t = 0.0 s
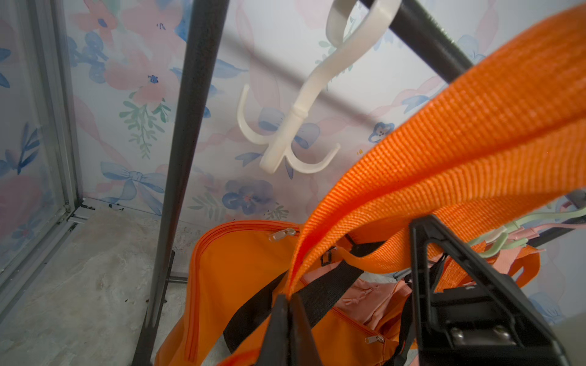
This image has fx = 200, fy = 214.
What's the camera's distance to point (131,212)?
From where the picture was taken, point (131,212) is about 53.3 cm away.
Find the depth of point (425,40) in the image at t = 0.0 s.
The depth of point (425,40) in the image at t = 0.0 s is 11.9 cm.
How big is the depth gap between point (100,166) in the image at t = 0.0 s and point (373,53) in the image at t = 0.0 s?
The extra depth of point (100,166) in the image at t = 0.0 s over point (373,53) in the image at t = 0.0 s is 8.3 cm.
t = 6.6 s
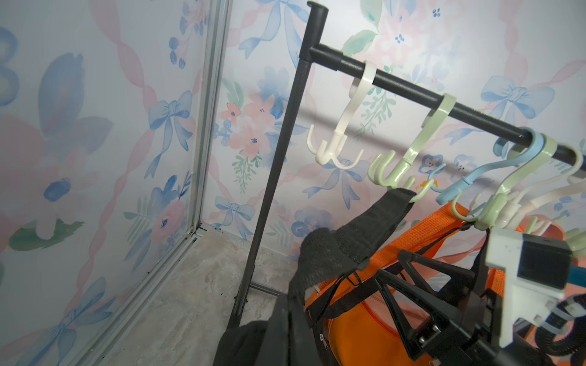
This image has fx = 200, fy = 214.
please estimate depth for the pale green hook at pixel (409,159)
The pale green hook at pixel (409,159) lies at roughly 26.0 cm from the camera.
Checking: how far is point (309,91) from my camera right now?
The camera is separated from point (309,91) by 51.8 cm.
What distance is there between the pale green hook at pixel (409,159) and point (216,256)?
The estimated distance from point (216,256) to the pale green hook at pixel (409,159) is 58.7 cm.
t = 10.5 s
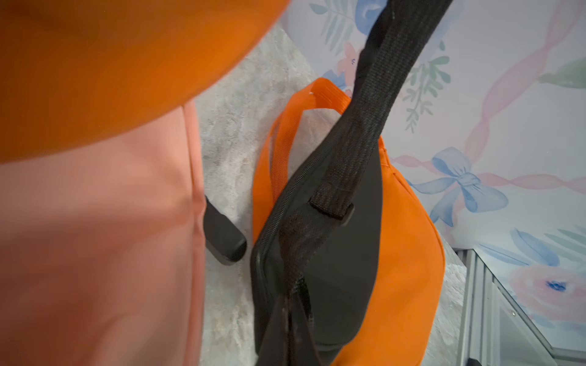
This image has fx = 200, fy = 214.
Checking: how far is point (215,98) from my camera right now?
The estimated depth of point (215,98) from the camera is 26.2 cm.
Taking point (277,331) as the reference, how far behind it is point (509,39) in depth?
The offset in depth of point (509,39) relative to point (277,331) is 20.6 cm.
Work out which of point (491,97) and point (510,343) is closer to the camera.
Of the two, point (491,97) and point (510,343), the one nearest the camera is point (491,97).
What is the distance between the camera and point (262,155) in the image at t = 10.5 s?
In camera coordinates, point (262,155) in the image at t = 10.5 s has a depth of 26.2 cm.
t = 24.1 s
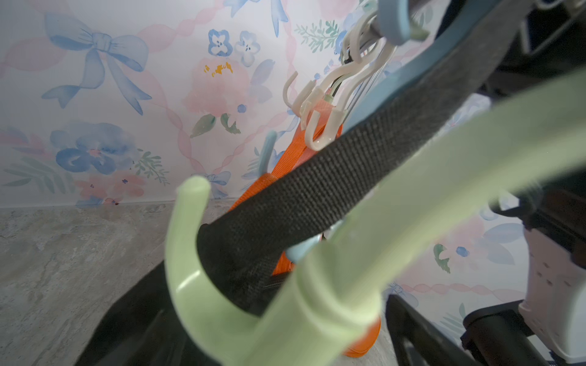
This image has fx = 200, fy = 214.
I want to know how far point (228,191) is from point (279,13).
The distance from point (228,191) to point (279,13) is 56.2 cm.
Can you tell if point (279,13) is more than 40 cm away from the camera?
yes
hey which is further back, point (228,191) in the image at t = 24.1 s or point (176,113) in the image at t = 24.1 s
Between point (176,113) in the image at t = 24.1 s and point (228,191) in the image at t = 24.1 s, the one that lies farther from the camera is point (228,191) in the image at t = 24.1 s.
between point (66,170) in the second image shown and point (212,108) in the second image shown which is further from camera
Depth comparison of point (66,170) in the second image shown and point (212,108) in the second image shown: the farther is point (212,108) in the second image shown.
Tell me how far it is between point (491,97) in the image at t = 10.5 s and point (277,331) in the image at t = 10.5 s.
distance from point (491,97) in the image at t = 10.5 s to point (277,331) in the image at t = 10.5 s is roughly 43.2 cm
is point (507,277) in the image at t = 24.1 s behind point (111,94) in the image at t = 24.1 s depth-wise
yes
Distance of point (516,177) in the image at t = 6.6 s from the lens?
Point (516,177) in the image at t = 6.6 s is at a depth of 26.2 cm.
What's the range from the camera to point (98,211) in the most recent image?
The image puts point (98,211) in the most recent image at a depth of 52.4 cm.
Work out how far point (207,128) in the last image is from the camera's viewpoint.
The depth of point (207,128) in the last image is 60.6 cm.
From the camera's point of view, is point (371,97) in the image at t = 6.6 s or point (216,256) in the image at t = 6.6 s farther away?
Of point (216,256) in the image at t = 6.6 s and point (371,97) in the image at t = 6.6 s, the more remote from the camera is point (216,256) in the image at t = 6.6 s.
